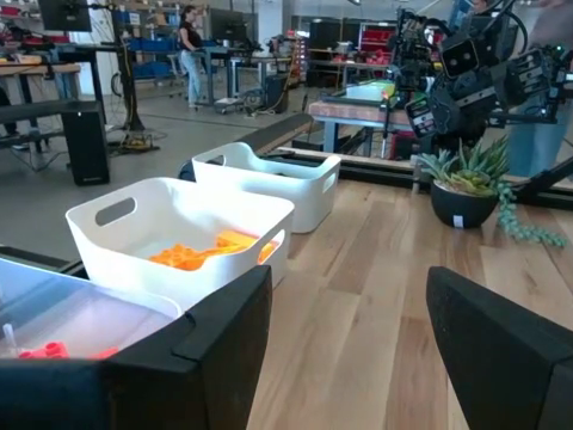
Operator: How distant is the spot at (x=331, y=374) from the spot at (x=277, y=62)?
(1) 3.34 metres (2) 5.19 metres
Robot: (2)
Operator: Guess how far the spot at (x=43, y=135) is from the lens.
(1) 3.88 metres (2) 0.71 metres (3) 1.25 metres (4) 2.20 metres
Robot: (1)
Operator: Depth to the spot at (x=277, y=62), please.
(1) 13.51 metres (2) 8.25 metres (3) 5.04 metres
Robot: (3)
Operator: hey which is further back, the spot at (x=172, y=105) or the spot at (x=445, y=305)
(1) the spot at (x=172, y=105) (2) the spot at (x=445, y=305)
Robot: (1)
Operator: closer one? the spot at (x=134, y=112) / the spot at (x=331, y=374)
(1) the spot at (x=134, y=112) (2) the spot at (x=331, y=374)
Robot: (2)
